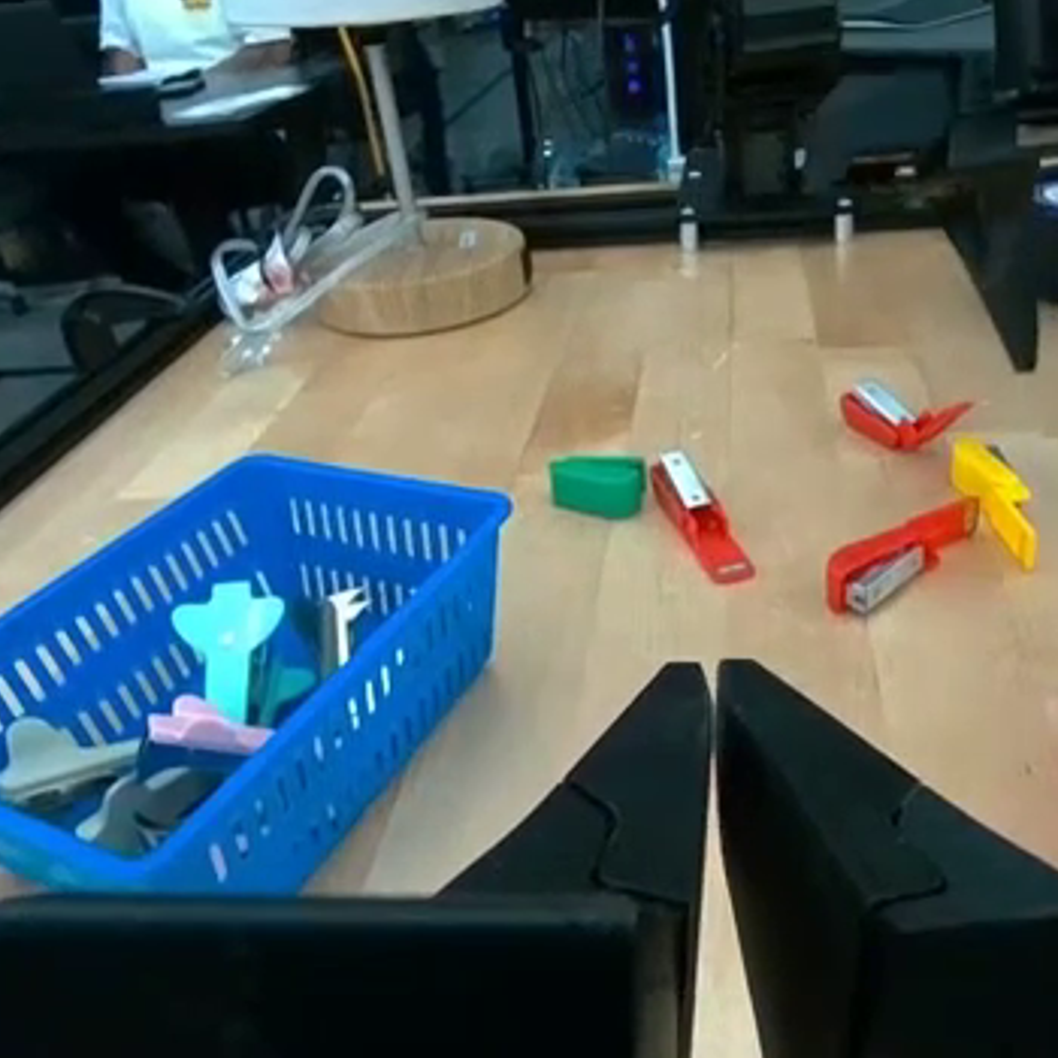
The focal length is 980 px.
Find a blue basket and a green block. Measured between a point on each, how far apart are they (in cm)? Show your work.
Blue basket: at (306, 527), depth ≈ 34.9 cm
Green block: at (593, 479), depth ≈ 40.1 cm
Offset across the image ≈ 10.3 cm
Depth offset = 40.1 - 34.9 = 5.2 cm
Straight-line distance = √(offset across the image² + depth offset²) = √(10.3² + 5.2²) = 11.5 cm
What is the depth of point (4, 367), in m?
2.991
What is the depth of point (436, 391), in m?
0.527
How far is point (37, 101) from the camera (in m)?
2.068
